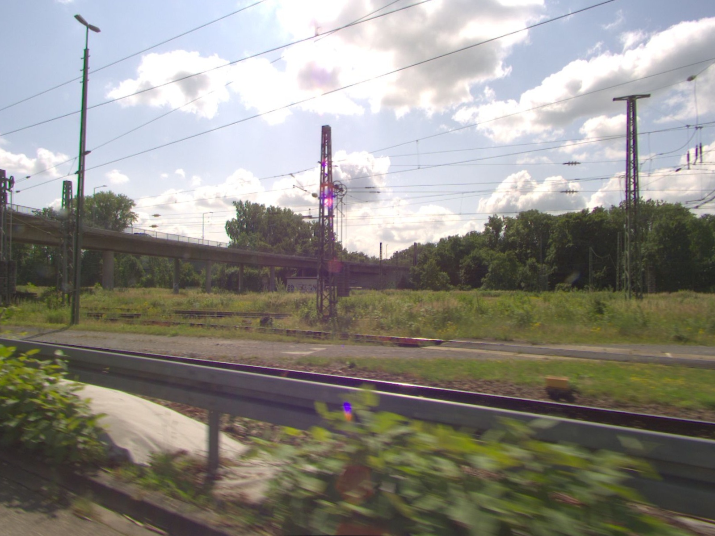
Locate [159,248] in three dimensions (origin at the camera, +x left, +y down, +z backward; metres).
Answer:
(30.96, -2.99, -67.04)

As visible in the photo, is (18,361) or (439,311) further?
(439,311)

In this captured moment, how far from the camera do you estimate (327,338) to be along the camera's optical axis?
14.2m

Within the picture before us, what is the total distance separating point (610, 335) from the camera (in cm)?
1555

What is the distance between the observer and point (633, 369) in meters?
9.18

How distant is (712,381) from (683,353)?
4997 millimetres

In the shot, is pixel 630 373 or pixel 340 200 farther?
pixel 340 200

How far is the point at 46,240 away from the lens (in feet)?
183

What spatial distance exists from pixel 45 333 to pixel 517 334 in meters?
16.3

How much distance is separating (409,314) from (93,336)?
12377 mm

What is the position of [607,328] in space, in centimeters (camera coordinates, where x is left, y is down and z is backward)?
(-862, 202, -1572)

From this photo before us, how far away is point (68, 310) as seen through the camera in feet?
62.4

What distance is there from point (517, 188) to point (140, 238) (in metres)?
53.4

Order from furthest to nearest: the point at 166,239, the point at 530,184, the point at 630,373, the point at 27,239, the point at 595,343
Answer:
the point at 166,239, the point at 27,239, the point at 530,184, the point at 595,343, the point at 630,373

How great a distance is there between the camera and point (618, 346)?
542 inches

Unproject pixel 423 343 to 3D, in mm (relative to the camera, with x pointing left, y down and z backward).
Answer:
(-1983, 2215, -13446)

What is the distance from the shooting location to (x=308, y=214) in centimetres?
2453

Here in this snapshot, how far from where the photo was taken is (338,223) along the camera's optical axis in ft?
68.6

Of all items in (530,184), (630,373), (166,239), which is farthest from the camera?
(166,239)

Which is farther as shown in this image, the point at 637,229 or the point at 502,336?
the point at 637,229

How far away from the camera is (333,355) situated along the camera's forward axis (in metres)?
10.3

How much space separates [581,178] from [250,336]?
57.9 ft

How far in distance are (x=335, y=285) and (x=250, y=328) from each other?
5437mm
